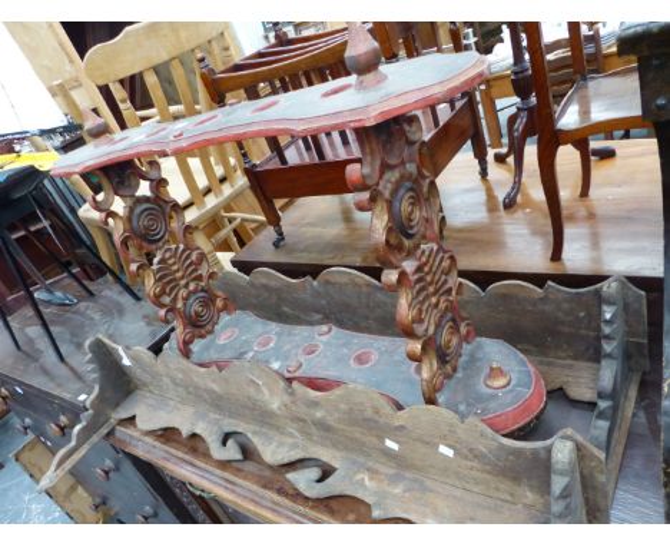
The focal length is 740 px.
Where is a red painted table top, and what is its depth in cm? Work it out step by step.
Pixel: (292, 112)
Edges: (56, 163), (486, 69)
Apparent size = √((486 - 56)² + (163 - 69)²) = 440 px
Actual size ≈ 74.0 cm
Distance = focal length × actual size / apparent size = 740 × 74.0 / 440 = 124.5 cm
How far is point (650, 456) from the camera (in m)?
1.367
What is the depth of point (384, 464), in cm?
141.8
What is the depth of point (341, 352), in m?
1.701
